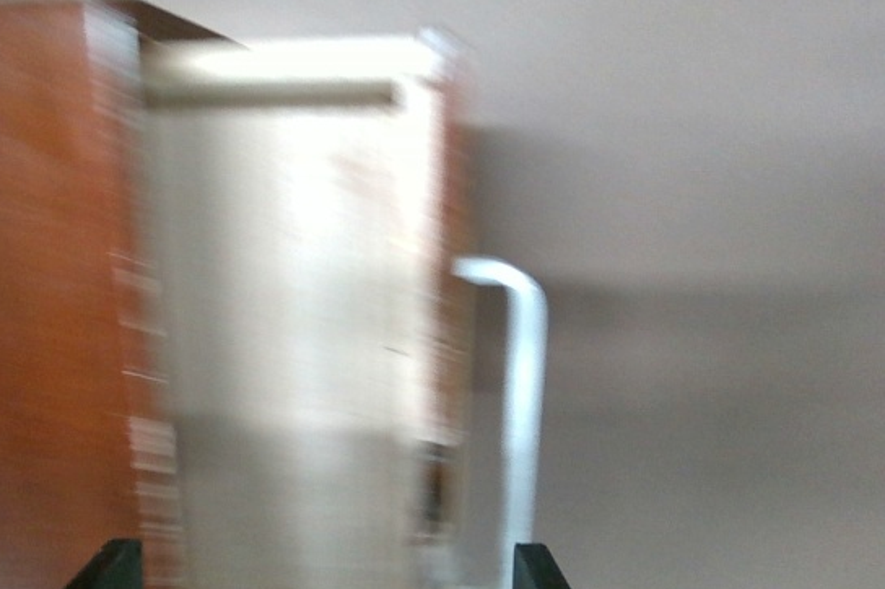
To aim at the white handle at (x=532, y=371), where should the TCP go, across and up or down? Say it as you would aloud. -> Right one hundred seventeen millimetres / up five millimetres.
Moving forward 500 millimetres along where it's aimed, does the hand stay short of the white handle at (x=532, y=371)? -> No.
